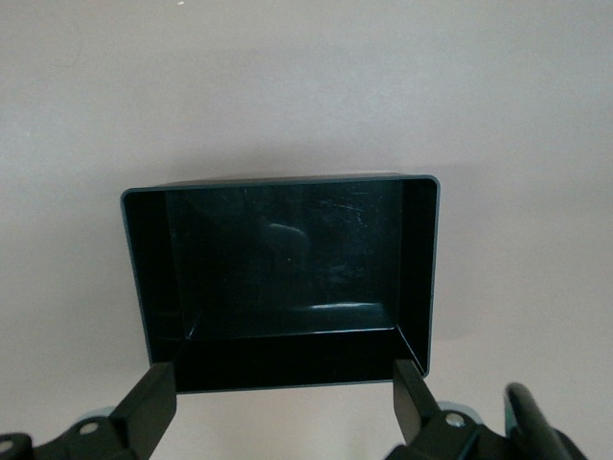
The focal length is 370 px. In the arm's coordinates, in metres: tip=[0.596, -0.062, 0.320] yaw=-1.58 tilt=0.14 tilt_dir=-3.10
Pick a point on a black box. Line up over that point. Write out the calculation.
Black box: at (287, 278)
Going straight down, the gripper lands at: (295, 217)
Gap right in the picture ≈ -0.011 m
Gap up in the picture ≈ -0.081 m
Picture right, in the arm's axes = (cos(yaw), sin(yaw)) = (cos(-1.58), sin(-1.58)) = (-0.009, -1.000)
Picture up, in the arm's axes = (-sin(yaw), cos(yaw)) = (1.000, -0.009)
Move = gap right * picture right + gap up * picture up = -0.011 * (-0.009, -1.000) + (-0.081) * (1.000, -0.009) = (-0.081, 0.012) m
Target = tip + move = (0.596, -0.062) + (-0.081, 0.012) = (0.515, -0.050) m
Length of the move = sqrt((-0.081)^2 + 0.012^2) = 0.082 m
Lined up already (within 0.02 m)? 0.082 >= 0.02, so no
